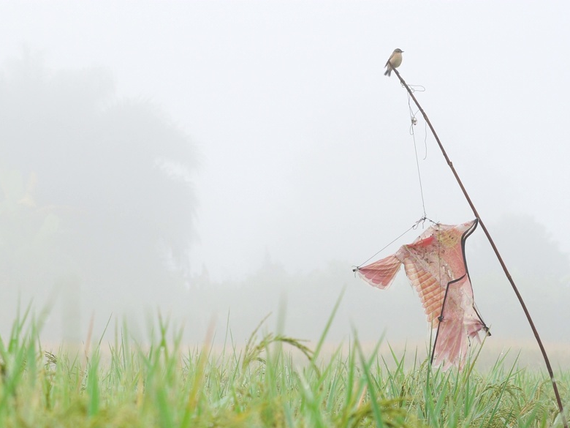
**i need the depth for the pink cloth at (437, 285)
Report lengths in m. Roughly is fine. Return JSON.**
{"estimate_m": 3.11}

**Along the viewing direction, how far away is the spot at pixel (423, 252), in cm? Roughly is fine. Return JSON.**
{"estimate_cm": 306}

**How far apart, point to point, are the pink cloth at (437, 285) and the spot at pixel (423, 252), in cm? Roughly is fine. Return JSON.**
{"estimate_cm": 16}

